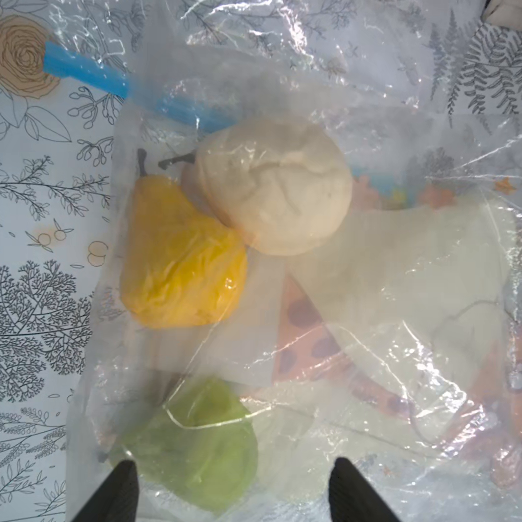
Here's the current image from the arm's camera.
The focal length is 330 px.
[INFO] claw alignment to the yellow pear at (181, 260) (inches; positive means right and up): (-0.9, +0.9)
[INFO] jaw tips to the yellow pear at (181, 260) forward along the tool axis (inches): 3.7
